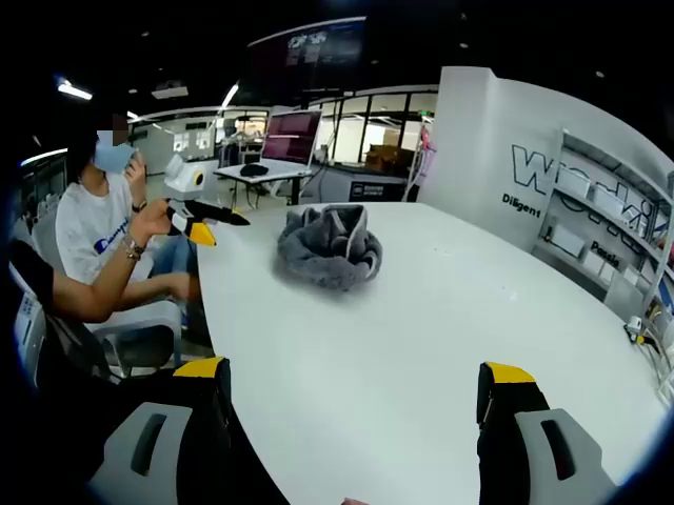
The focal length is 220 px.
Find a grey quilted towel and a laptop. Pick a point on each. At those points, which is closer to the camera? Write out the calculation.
Grey quilted towel: pixel (329, 247), depth ~ 40.2 cm
Laptop: pixel (291, 136), depth ~ 77.0 cm
Comparison: 40.2 < 77.0
Closer to the camera: grey quilted towel
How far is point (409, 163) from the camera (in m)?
2.983
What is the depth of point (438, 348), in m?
0.285
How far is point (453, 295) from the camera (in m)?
0.416
